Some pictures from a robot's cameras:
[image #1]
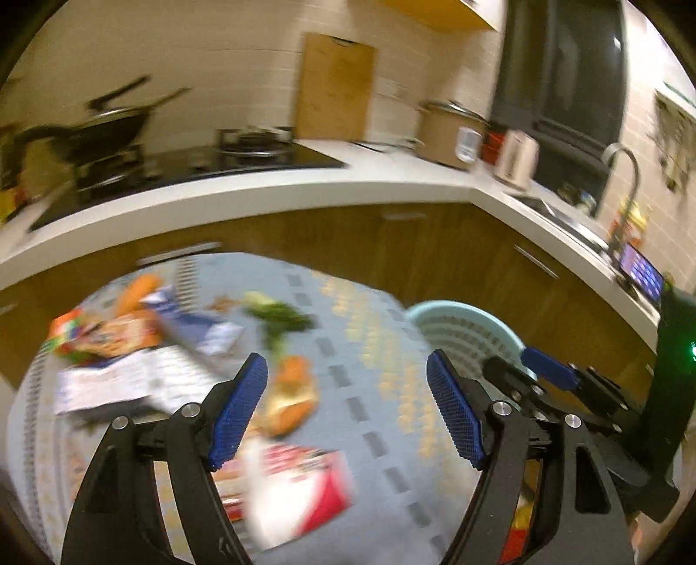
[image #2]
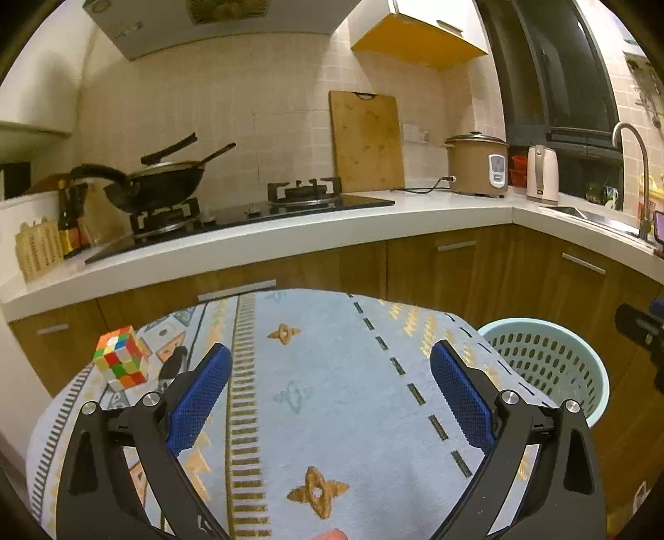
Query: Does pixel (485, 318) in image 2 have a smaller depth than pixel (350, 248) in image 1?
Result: No
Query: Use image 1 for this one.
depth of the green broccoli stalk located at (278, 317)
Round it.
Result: About 29 cm
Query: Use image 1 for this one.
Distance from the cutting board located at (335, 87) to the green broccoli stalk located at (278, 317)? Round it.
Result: About 95 cm
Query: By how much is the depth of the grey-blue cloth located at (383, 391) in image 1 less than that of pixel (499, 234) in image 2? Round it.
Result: 36 cm
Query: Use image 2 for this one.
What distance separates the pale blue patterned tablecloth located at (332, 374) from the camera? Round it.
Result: About 25 cm
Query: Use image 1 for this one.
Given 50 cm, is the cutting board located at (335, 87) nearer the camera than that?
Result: No
